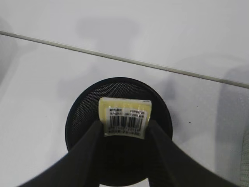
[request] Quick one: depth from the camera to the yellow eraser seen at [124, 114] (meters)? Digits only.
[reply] 0.111
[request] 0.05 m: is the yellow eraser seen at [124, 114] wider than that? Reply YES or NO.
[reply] NO
